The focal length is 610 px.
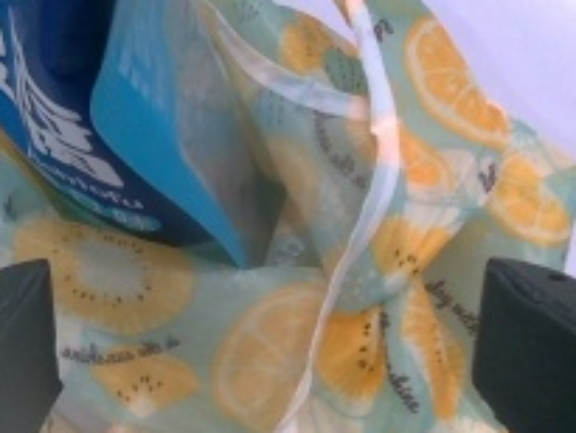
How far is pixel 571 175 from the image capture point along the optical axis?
0.204 metres

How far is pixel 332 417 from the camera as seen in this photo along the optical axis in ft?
0.577

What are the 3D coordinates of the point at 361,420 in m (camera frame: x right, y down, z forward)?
(0.021, 0.060, 0.178)

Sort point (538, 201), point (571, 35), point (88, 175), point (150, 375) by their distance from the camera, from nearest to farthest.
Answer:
point (88, 175), point (150, 375), point (538, 201), point (571, 35)

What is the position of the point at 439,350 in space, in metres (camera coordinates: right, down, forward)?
(0.045, 0.040, 0.186)

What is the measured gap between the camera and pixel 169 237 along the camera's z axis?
0.166 meters

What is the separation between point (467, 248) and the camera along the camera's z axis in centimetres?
20.4

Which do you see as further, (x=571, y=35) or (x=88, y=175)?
(x=571, y=35)

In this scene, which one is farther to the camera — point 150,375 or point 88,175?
point 150,375

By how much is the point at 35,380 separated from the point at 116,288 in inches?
3.46

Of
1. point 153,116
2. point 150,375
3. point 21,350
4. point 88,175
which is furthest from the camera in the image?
point 150,375

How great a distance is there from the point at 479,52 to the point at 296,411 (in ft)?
0.642

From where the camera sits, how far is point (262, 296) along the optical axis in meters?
0.172

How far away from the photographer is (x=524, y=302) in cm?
8.9

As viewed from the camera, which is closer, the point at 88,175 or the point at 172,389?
the point at 88,175

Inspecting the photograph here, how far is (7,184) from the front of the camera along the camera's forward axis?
16.8 cm

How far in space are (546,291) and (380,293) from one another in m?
0.089

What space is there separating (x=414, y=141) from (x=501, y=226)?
0.140 ft

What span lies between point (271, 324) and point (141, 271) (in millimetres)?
40

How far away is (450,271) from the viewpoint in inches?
8.14

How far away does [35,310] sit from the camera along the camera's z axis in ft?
0.273

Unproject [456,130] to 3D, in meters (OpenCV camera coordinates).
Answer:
(0.048, -0.024, 0.187)

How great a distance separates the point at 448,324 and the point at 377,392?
0.125 feet
